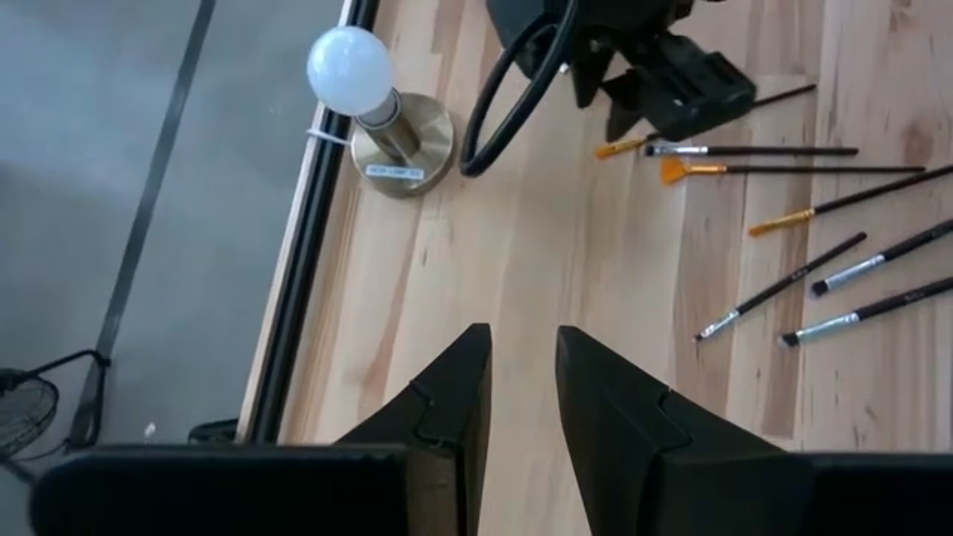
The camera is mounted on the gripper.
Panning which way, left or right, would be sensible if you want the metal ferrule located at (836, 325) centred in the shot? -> Right.
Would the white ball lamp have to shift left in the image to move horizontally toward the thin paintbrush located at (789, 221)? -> No.
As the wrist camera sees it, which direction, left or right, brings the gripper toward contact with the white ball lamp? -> Left.
